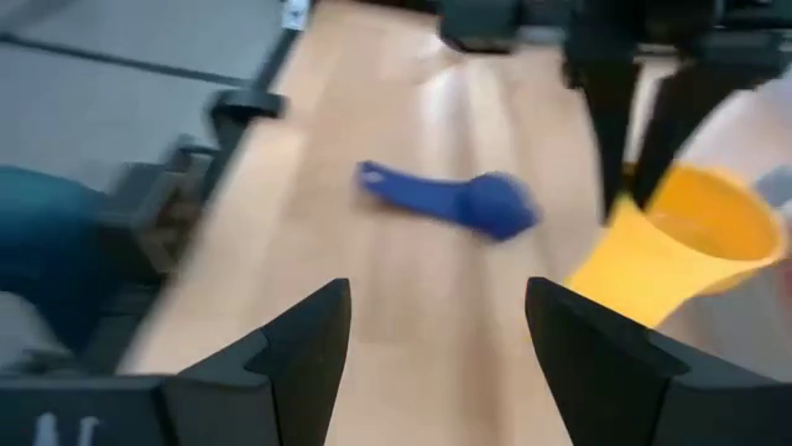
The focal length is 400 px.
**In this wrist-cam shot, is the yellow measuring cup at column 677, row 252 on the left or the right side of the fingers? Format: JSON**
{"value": "right"}

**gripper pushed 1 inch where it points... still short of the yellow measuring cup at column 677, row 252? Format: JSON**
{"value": true}

